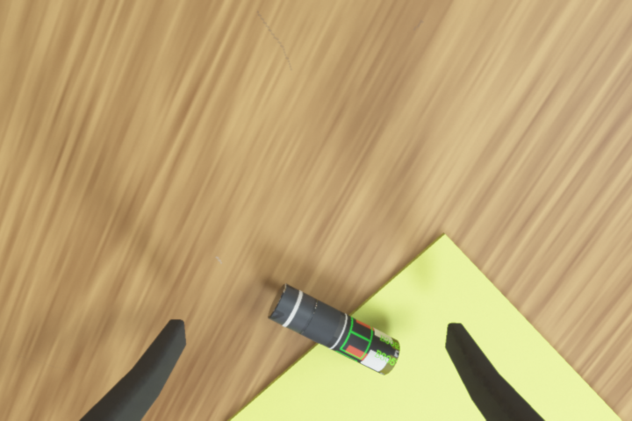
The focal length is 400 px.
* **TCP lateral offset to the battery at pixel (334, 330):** Right by 0.007 m.
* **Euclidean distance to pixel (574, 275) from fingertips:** 0.104 m.
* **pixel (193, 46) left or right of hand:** Left.
